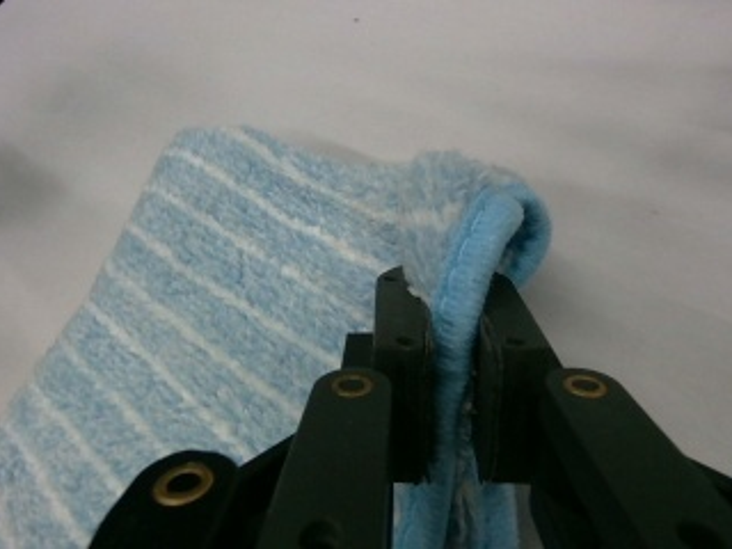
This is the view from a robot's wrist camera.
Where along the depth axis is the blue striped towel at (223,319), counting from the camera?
12.8 cm.
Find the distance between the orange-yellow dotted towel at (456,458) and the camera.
Not found.
